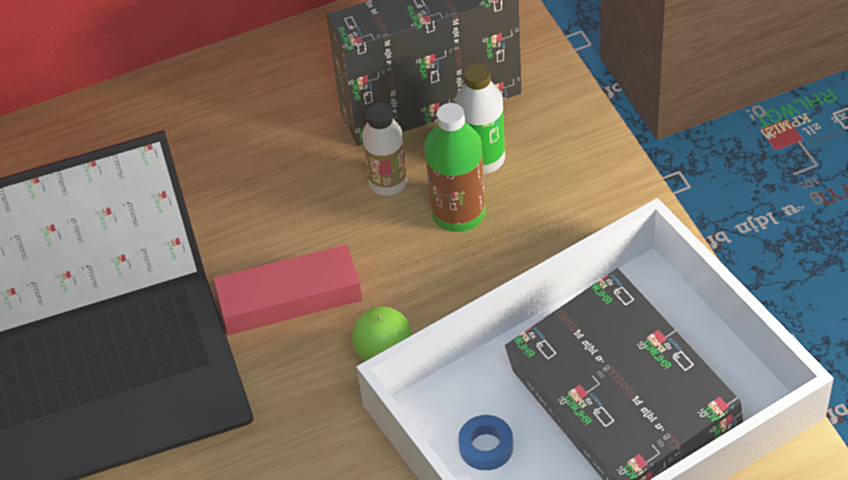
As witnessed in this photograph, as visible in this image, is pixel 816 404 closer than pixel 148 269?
Yes

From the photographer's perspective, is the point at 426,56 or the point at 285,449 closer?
the point at 285,449

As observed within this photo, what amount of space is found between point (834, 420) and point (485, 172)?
1.016 meters

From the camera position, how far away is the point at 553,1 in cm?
354.9

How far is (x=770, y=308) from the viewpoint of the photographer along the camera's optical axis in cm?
305.6

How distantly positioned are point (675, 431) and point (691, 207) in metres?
1.399

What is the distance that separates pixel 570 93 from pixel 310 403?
544 millimetres

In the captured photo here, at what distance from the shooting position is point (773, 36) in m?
3.216

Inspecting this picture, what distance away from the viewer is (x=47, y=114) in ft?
7.485

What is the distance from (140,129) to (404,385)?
0.527 meters

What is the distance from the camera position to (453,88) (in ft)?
7.207

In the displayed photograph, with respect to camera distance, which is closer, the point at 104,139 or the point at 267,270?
the point at 267,270

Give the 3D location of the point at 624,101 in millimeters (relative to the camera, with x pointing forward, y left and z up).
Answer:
(3372, -376, 260)

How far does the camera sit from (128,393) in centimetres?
199.3

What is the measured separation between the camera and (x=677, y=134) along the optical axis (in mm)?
3312

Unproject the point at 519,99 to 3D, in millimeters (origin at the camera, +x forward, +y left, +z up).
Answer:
(2245, -119, 175)

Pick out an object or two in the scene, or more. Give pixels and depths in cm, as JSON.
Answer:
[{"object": "box", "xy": [419, 55], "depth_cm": 213.2}]

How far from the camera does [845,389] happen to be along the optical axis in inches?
115.98
